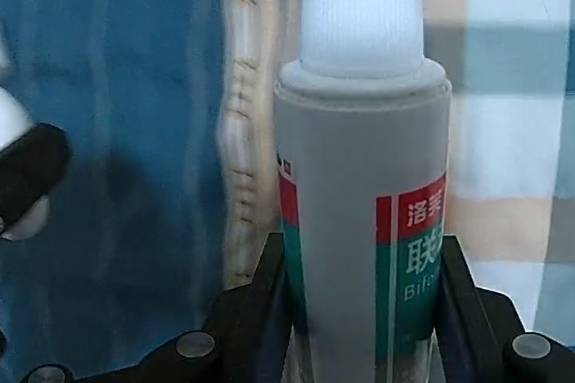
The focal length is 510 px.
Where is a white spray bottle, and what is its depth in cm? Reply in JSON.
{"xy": [366, 203], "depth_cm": 8.8}
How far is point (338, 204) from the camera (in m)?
0.088
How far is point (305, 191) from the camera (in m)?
0.091
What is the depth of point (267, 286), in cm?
9.8
